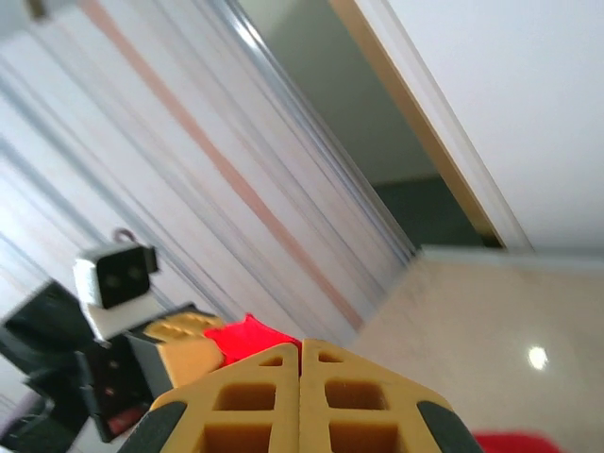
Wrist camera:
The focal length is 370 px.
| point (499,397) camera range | 57.3 centimetres |
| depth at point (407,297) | 90.4 centimetres |
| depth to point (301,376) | 7.2 centimetres |
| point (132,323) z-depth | 27.5 centimetres |
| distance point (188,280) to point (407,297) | 51.7 centimetres |
